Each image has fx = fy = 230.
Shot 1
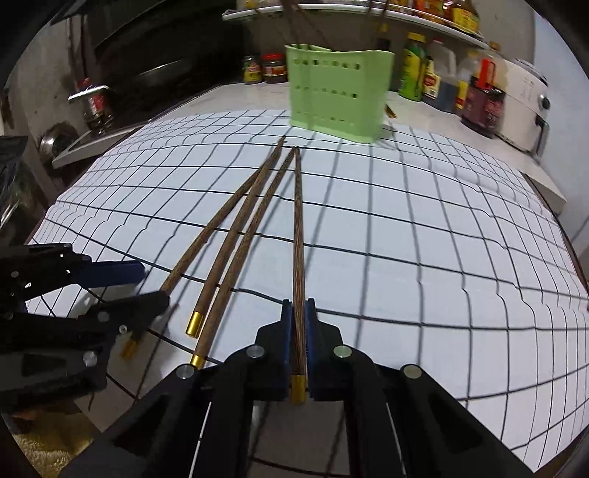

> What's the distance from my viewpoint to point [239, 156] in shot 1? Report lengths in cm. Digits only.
25.1
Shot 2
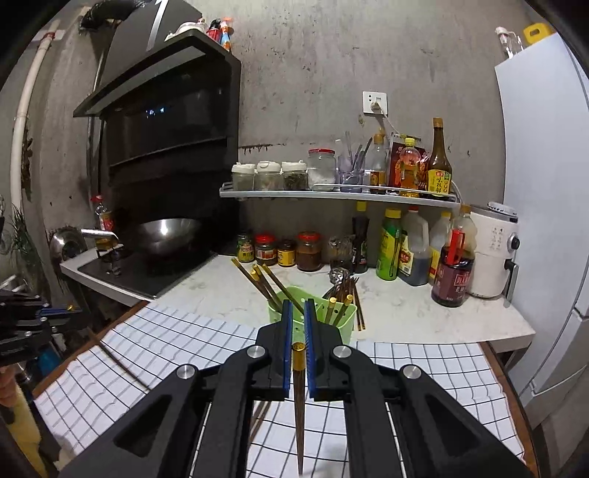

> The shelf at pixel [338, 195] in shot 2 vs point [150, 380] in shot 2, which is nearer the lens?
point [150, 380] in shot 2
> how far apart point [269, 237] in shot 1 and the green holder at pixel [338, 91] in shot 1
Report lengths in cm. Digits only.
22.2
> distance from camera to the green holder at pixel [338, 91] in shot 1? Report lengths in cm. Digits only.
23.8
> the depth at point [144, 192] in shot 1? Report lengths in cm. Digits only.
21.9
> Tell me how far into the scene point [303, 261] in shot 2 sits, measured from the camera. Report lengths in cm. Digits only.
81.2
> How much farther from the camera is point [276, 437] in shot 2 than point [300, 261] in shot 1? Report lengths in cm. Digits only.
9.7
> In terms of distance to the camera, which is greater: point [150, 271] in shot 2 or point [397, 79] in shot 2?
point [150, 271] in shot 2
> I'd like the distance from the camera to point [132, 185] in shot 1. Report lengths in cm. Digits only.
23.2
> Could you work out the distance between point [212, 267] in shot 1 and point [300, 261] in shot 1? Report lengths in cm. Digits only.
6.1
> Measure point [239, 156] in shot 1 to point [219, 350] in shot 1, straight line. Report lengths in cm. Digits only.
22.0
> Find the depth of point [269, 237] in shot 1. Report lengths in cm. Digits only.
16.8
